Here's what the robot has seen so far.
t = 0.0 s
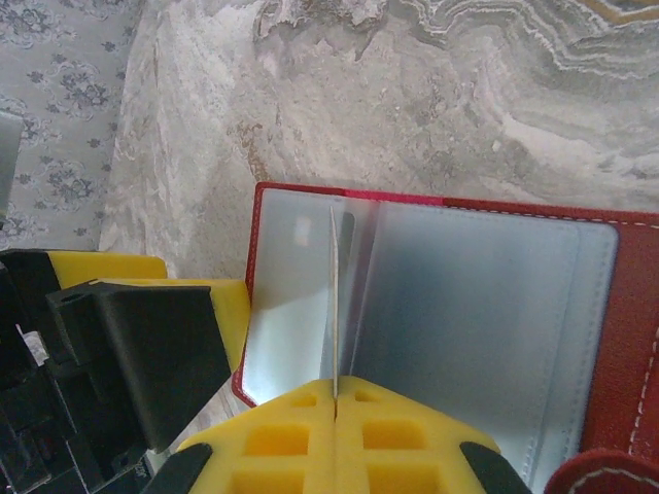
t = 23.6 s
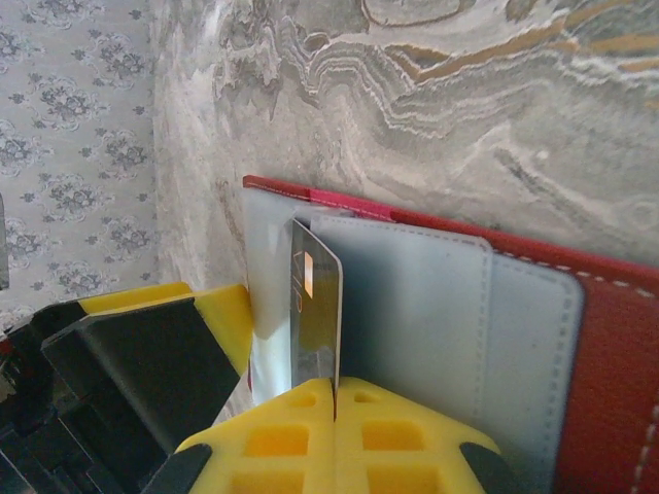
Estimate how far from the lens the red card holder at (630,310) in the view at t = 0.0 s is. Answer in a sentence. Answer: The camera sees the red card holder at (630,310) in the view at t = 0.0 s at a depth of 8.1 cm.
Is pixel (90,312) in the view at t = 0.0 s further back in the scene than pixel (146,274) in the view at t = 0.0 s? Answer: No
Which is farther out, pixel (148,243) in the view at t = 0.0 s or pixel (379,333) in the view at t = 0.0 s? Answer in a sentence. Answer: Of pixel (148,243) in the view at t = 0.0 s and pixel (379,333) in the view at t = 0.0 s, the one farther from the camera is pixel (148,243) in the view at t = 0.0 s.
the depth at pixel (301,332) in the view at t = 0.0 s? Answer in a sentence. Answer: Along the camera's viewing axis, pixel (301,332) in the view at t = 0.0 s is 16.3 cm out.
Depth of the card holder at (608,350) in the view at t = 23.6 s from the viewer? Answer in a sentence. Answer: Seen from the camera, the card holder at (608,350) in the view at t = 23.6 s lies at a depth of 5.5 cm.
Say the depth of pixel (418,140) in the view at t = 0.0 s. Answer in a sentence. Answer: Measured from the camera, pixel (418,140) in the view at t = 0.0 s is 13.0 cm away.
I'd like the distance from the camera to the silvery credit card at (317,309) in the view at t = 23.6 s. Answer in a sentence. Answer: The camera is separated from the silvery credit card at (317,309) in the view at t = 23.6 s by 11.0 cm.
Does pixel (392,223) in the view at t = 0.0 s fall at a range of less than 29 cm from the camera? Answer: Yes
